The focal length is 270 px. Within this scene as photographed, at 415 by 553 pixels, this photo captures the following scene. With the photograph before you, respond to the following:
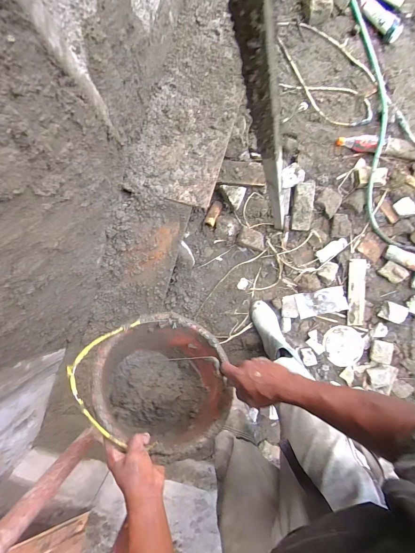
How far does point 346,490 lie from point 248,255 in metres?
0.936

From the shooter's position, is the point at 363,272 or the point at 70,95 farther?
the point at 363,272

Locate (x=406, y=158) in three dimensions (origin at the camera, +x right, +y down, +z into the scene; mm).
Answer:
(1012, -601, 1379)

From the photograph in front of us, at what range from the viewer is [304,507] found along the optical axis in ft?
1.544

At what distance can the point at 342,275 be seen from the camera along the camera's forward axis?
1.270 meters

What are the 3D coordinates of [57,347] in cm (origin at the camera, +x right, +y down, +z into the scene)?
(-54.1, 25.5, 97.7)

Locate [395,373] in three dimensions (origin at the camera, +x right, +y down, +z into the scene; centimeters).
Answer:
(85.5, 44.1, 123.2)

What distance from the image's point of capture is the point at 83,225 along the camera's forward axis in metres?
0.913

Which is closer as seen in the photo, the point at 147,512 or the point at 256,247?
the point at 147,512

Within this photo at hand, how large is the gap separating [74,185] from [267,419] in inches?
48.11

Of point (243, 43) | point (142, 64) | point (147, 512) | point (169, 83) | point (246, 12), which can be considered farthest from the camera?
point (169, 83)

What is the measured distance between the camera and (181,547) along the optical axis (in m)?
0.860

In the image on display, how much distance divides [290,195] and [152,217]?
639mm

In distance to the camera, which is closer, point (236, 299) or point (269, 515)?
point (269, 515)

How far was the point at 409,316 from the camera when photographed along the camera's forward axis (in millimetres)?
1240

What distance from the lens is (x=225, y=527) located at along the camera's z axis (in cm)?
60.0

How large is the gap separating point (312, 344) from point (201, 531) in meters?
0.815

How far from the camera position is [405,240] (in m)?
1.312

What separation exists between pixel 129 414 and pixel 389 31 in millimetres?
2077

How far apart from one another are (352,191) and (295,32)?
84.5 cm

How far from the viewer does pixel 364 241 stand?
4.162 feet

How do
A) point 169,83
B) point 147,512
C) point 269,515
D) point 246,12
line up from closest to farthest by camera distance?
point 246,12
point 147,512
point 269,515
point 169,83

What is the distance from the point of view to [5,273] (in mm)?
630
